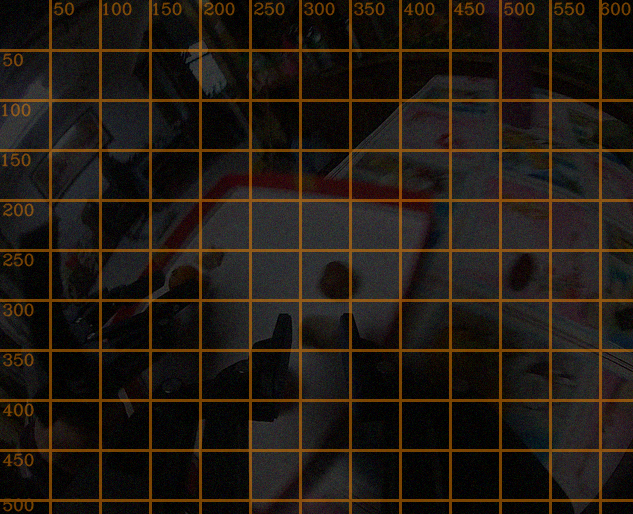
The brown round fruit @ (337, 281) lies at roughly 154 millimeters from the camera.
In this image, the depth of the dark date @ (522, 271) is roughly 119 millimeters.
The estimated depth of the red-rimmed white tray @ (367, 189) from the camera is 194 millimeters.
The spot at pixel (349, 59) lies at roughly 1091 millimeters from the camera.
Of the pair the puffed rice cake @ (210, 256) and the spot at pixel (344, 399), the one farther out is the puffed rice cake @ (210, 256).
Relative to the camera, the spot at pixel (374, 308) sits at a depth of 156 millimeters.
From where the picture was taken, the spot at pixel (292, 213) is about 240 millimeters away.
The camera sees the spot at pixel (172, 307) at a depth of 158 millimeters.
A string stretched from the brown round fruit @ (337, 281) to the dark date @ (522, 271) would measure 130 millimeters.
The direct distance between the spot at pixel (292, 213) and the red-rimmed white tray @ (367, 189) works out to 82 millimeters.
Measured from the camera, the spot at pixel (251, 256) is 223 millimeters away.
